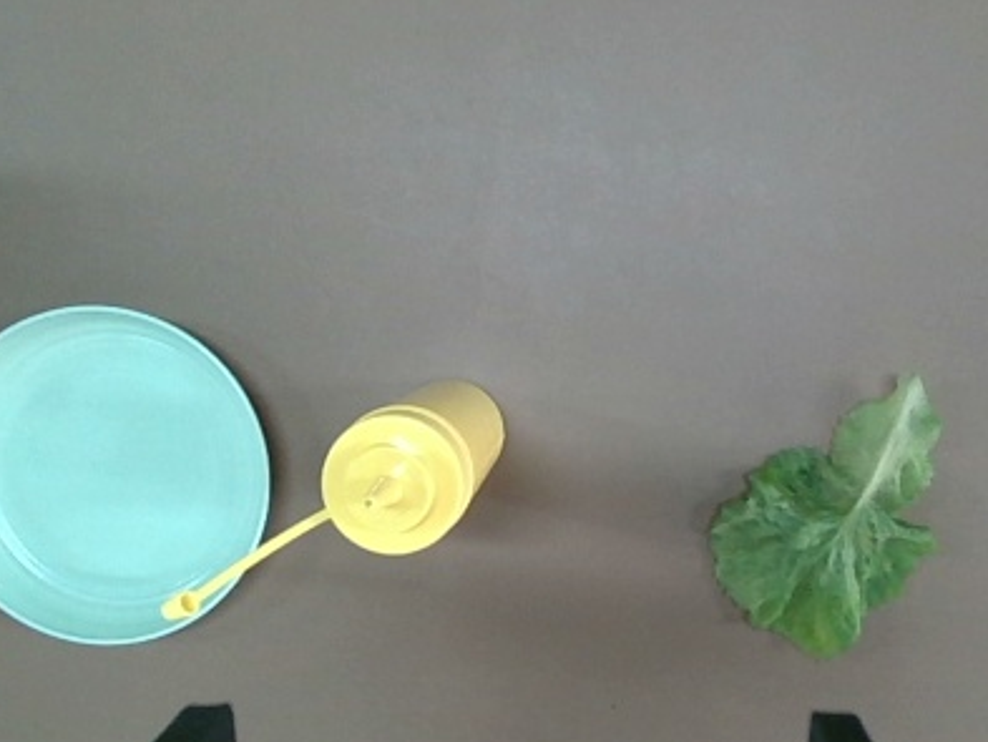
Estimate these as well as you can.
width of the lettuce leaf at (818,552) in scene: 0.106 meters
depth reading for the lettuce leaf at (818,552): 0.568 meters
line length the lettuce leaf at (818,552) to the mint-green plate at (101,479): 0.427 meters
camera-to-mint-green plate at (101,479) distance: 0.578 meters
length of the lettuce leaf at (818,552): 0.163 meters
